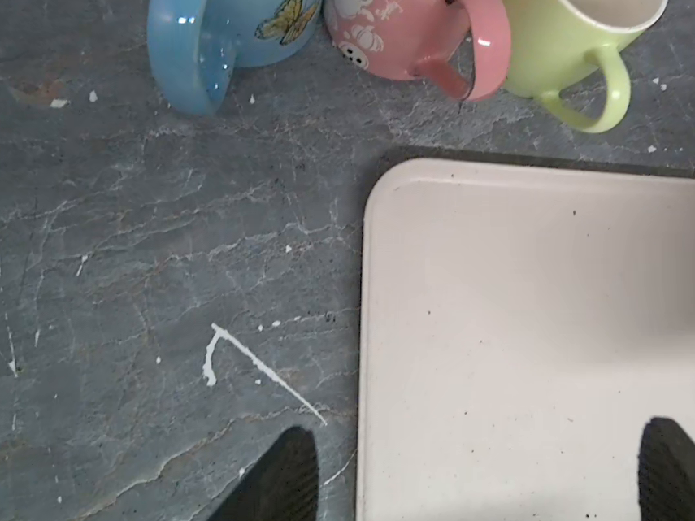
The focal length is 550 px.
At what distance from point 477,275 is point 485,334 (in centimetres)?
3.0

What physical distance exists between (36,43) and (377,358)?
0.22 metres

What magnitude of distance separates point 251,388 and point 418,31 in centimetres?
17.8

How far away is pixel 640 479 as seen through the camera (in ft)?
0.30

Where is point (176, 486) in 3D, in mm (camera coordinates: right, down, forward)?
(-67, 87, 279)

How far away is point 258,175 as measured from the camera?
0.30 meters

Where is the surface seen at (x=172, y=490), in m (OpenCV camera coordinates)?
(-0.069, 0.088, 0.278)

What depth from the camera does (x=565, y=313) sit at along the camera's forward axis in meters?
0.31

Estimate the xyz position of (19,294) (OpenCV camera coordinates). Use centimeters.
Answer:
(-13.6, 1.0, 28.4)

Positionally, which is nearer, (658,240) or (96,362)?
(96,362)

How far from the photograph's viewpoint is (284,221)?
301 mm

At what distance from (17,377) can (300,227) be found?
4.94 inches

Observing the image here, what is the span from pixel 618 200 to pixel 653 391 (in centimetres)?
11.0

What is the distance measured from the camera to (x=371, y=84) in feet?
1.05

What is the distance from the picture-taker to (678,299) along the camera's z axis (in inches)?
12.59

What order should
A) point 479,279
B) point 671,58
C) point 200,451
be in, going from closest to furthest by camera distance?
point 200,451 < point 479,279 < point 671,58

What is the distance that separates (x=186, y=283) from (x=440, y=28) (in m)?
0.17

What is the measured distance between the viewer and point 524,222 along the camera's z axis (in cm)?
31.5

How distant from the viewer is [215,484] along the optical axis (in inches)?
11.03

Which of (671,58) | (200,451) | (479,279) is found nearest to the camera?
(200,451)

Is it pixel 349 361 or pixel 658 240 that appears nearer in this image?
pixel 349 361

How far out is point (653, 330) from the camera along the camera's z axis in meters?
0.32

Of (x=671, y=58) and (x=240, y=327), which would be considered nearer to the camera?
(x=240, y=327)
